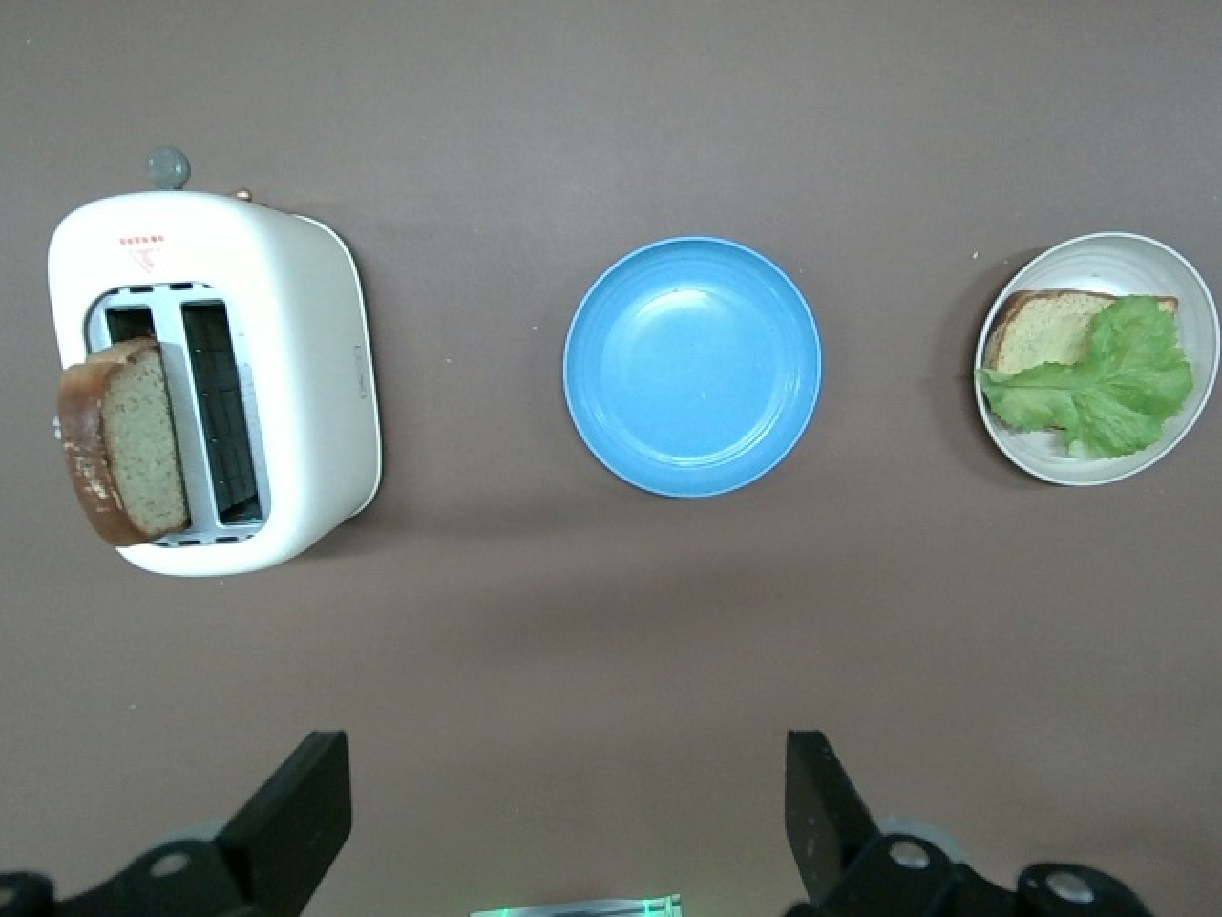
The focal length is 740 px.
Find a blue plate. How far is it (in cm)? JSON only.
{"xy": [694, 358], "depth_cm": 58.2}
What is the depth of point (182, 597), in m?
0.609
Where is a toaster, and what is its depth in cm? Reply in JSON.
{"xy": [243, 287], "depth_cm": 41.1}
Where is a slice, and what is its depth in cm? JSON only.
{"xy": [117, 421], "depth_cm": 37.3}
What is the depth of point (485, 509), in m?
0.605
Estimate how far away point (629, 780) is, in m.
0.658
